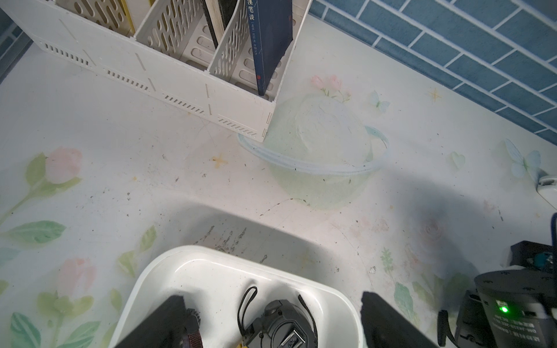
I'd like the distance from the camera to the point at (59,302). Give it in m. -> Its depth is about 0.217 m.
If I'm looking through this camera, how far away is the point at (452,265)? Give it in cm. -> 34.5 cm or so.
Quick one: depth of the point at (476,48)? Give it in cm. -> About 38.1 cm.
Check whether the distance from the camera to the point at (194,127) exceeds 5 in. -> Yep
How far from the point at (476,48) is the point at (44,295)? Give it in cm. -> Looks like 76.6 cm.
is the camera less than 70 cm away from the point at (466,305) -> Yep
